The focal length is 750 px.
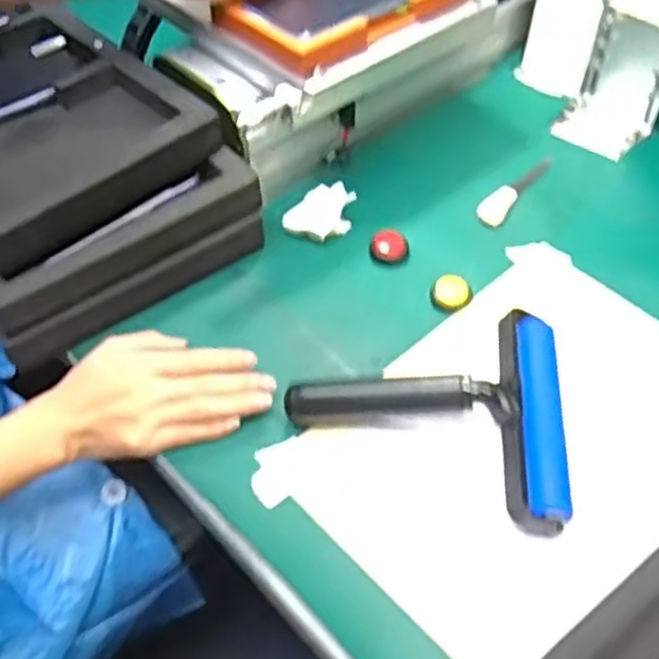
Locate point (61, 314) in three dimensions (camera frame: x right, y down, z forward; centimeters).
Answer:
(-19.6, -1.0, 55.4)

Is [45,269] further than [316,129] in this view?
No

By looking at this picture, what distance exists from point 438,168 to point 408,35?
11.7 cm

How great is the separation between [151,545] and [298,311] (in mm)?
231

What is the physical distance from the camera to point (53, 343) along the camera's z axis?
564 mm

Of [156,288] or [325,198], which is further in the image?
[325,198]

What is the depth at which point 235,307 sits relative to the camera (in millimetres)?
590

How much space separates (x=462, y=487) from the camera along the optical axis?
486 mm

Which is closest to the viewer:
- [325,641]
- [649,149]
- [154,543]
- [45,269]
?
[325,641]

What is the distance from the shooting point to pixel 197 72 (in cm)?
62.4

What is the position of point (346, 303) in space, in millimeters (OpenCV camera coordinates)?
(13, -19, 597)

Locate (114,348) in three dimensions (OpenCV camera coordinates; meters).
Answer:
(-0.154, 0.014, 0.539)

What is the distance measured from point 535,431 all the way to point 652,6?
16.12 inches

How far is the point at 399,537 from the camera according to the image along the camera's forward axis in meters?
0.476

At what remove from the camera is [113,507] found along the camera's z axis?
0.602 meters

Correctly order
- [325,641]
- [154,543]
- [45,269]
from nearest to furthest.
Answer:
[325,641] → [45,269] → [154,543]

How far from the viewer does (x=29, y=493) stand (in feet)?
1.912

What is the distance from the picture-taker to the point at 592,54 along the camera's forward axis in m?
0.727

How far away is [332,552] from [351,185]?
0.333 m

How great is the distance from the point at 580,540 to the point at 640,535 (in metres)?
0.035

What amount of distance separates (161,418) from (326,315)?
15.7 cm

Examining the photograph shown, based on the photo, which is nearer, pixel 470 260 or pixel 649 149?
pixel 470 260

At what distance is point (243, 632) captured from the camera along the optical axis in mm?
1020
